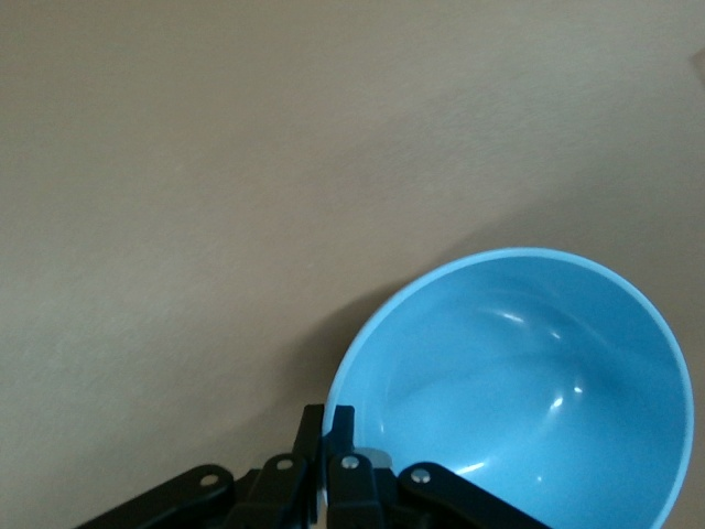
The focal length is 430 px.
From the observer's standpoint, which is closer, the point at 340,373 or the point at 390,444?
the point at 340,373

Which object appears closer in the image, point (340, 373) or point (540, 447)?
point (340, 373)

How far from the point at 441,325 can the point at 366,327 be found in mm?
42

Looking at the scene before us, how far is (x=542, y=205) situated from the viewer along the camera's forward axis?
194 millimetres

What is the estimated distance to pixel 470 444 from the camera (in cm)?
18.4

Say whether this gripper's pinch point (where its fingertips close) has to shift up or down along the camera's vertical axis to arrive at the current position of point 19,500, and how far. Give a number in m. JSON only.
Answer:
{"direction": "down", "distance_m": 0.035}

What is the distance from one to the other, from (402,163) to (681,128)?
0.440 ft

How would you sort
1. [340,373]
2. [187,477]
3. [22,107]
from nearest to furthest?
[187,477] → [340,373] → [22,107]

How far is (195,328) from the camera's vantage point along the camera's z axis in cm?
18.1

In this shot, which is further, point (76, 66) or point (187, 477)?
point (76, 66)

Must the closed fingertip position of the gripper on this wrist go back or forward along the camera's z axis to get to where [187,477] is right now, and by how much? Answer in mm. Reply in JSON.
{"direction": "back", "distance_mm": 54}

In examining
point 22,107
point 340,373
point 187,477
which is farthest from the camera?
point 22,107

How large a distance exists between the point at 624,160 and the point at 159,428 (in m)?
0.241

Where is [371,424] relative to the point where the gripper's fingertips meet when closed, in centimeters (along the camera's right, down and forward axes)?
(1.7, 0.2, 1.1)

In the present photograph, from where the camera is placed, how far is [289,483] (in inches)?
4.27

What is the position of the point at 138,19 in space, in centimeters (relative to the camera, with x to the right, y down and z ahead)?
(-8.9, -10.2, 17.2)

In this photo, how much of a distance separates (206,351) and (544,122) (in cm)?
18.0

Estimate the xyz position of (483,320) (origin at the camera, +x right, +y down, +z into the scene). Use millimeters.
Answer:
(53, 21, 179)

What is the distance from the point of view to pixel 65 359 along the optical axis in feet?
0.582

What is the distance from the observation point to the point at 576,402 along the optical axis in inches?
7.10

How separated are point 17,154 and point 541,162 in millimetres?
222

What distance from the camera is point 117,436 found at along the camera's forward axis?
181 millimetres

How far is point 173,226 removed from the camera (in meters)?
0.178

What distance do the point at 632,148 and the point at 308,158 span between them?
0.491 ft

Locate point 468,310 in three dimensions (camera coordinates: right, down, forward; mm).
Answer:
(47, 17, 177)

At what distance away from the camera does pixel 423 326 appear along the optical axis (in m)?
0.176

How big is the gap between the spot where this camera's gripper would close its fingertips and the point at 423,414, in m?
0.043
